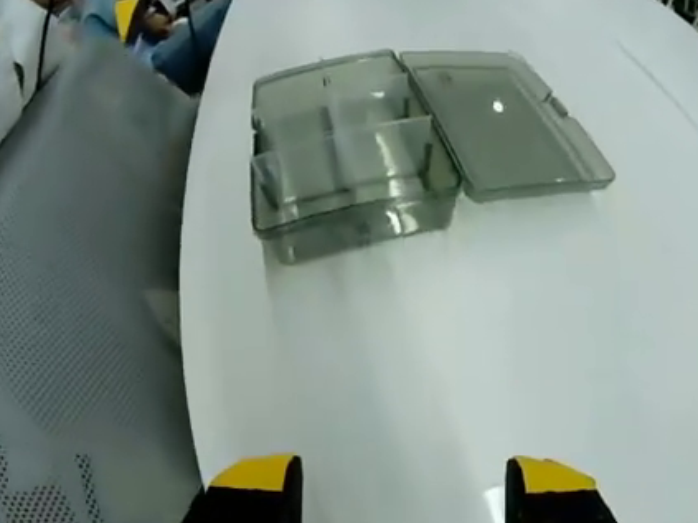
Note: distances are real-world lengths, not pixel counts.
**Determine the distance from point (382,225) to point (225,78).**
12.0 inches

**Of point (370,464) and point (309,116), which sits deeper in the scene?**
point (309,116)

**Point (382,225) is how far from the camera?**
7.7 inches

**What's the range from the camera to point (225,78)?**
13.9 inches

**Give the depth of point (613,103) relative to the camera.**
10.3 inches

